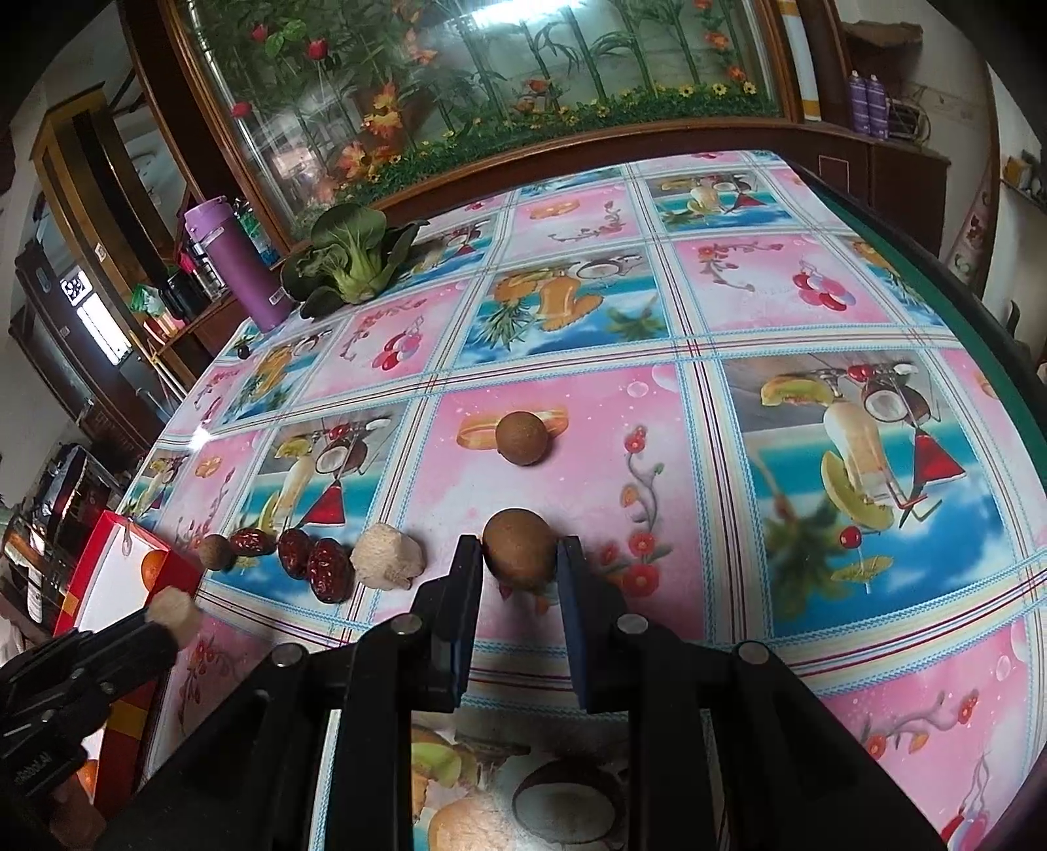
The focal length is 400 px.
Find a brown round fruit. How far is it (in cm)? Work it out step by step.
Location: (521, 544)
Edges: (516, 588), (521, 508)
Span in the image = √((521 − 516)² + (588 − 508)²) = 80 px
True span ≈ 2.5 cm
Distance from the camera = focal length × true span / span in the image = 400 × 2.5 / 80 = 12.5 cm
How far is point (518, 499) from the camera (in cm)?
16.0
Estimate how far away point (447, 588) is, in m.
0.092
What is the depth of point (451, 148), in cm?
100.5
